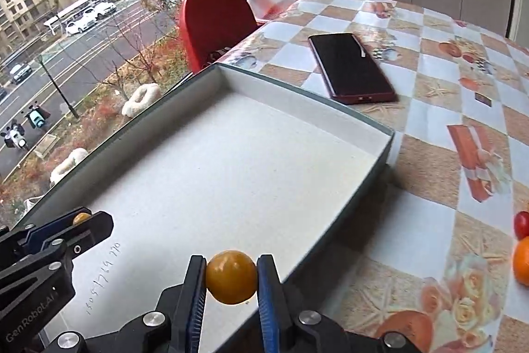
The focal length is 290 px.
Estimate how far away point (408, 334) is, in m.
0.136
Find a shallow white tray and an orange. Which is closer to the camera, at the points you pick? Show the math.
Shallow white tray: at (253, 163), depth ~ 24.4 cm
Orange: at (230, 270), depth ~ 10.8 cm
Comparison: 10.8 < 24.4
Answer: orange
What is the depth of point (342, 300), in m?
0.163
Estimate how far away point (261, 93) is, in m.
0.282
